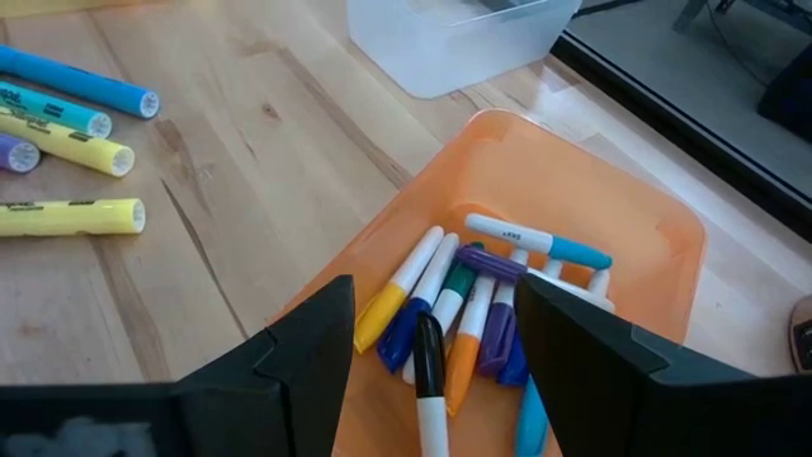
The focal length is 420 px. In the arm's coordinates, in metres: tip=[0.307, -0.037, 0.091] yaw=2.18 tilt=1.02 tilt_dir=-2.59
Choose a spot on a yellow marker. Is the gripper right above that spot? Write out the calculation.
Yellow marker: pixel (80, 216)
Going straight down, the gripper lands at: (405, 406)
Error right in the picture ≈ -0.171 m
Error up in the picture ≈ 0.079 m
Picture right, in the arm's axes = (cos(yaw), sin(yaw)) = (cos(2.18), sin(2.18)) = (-0.572, 0.820)
Picture up, in the arm's axes = (-sin(yaw), cos(yaw)) = (-0.820, -0.572)
Move = error right × picture right + error up × picture up = -0.171 × (-0.572, 0.820) + 0.079 × (-0.820, -0.572) = (0.033, -0.185) m
New position = tip + move = (0.307, -0.037) + (0.033, -0.185) = (0.340, -0.222) m
Length of the move = √(0.033² + (-0.185)²) = 0.188 m
Lined up (within 0.02 m)? 0.188 ≥ 0.02, so no
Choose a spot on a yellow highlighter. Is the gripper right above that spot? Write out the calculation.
Yellow highlighter: pixel (382, 309)
Going straight down, the gripper lands at: (405, 406)
Error right in the picture ≈ -0.014 m
Error up in the picture ≈ 0.041 m
Picture right, in the arm's axes = (cos(yaw), sin(yaw)) = (cos(2.18), sin(2.18)) = (-0.572, 0.820)
Picture up, in the arm's axes = (-sin(yaw), cos(yaw)) = (-0.820, -0.572)
Move = error right × picture right + error up × picture up = -0.014 × (-0.572, 0.820) + 0.041 × (-0.820, -0.572) = (-0.026, -0.035) m
New position = tip + move = (0.307, -0.037) + (-0.026, -0.035) = (0.281, -0.072) m
Length of the move = √((-0.026)² + (-0.035)²) = 0.044 m
Lined up (within 0.02 m)? 0.044 ≥ 0.02, so no
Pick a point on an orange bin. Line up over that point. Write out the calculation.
Orange bin: pixel (509, 173)
Going straight down, the gripper lands at: (405, 406)
Error right in the picture ≈ 0.059 m
Error up in the picture ≈ 0.126 m
Picture right, in the arm's axes = (cos(yaw), sin(yaw)) = (cos(2.18), sin(2.18)) = (-0.572, 0.820)
Picture up, in the arm's axes = (-sin(yaw), cos(yaw)) = (-0.820, -0.572)
Move = error right × picture right + error up × picture up = 0.059 × (-0.572, 0.820) + 0.126 × (-0.820, -0.572) = (-0.137, -0.024) m
New position = tip + move = (0.307, -0.037) + (-0.137, -0.024) = (0.170, -0.061) m
Length of the move = √((-0.137)² + (-0.024)²) = 0.139 m
Lined up before moving (within 0.02 m)? 0.139 ≥ 0.02, so no
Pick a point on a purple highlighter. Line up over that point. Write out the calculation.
Purple highlighter: pixel (500, 325)
Going straight down, the gripper lands at: (405, 406)
Error right in the picture ≈ 0.047 m
Error up in the picture ≈ 0.037 m
Picture right, in the arm's axes = (cos(yaw), sin(yaw)) = (cos(2.18), sin(2.18)) = (-0.572, 0.820)
Picture up, in the arm's axes = (-sin(yaw), cos(yaw)) = (-0.820, -0.572)
Move = error right × picture right + error up × picture up = 0.047 × (-0.572, 0.820) + 0.037 × (-0.820, -0.572) = (-0.057, 0.017) m
New position = tip + move = (0.307, -0.037) + (-0.057, 0.017) = (0.250, -0.020) m
Length of the move = √((-0.057)² + 0.017²) = 0.059 m
Lined up before moving (within 0.02 m)? 0.059 ≥ 0.02, so no
